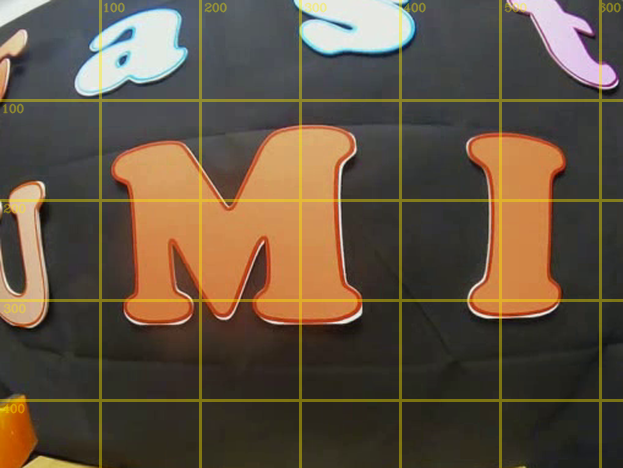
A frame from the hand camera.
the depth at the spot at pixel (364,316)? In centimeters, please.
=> about 53.0 cm
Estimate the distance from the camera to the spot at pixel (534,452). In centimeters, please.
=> about 55.3 cm
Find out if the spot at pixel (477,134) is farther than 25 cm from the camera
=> yes
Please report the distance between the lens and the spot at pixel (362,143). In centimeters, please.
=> about 53.8 cm
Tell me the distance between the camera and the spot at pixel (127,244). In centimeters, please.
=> about 55.4 cm
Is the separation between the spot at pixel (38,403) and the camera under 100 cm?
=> yes
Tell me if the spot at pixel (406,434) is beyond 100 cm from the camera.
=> no
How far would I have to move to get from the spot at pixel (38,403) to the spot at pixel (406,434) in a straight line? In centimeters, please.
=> about 73.7 cm
